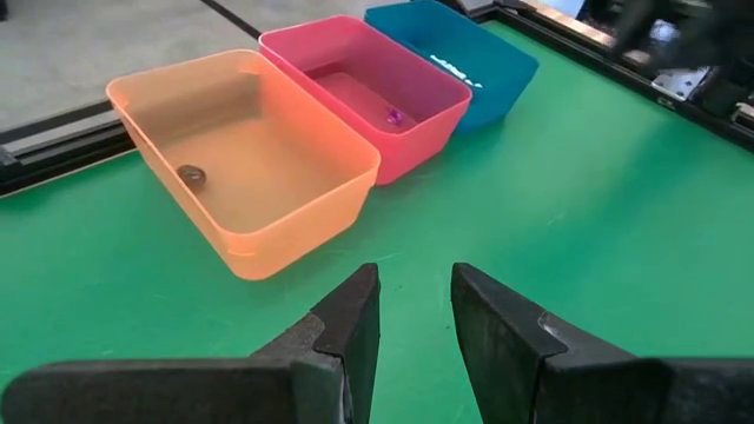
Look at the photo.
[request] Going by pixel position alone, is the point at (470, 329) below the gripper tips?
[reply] yes
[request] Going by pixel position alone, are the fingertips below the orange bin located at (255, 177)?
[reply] yes
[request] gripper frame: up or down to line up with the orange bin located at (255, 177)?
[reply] down
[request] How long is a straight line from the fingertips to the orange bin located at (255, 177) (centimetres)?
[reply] 26.5 cm
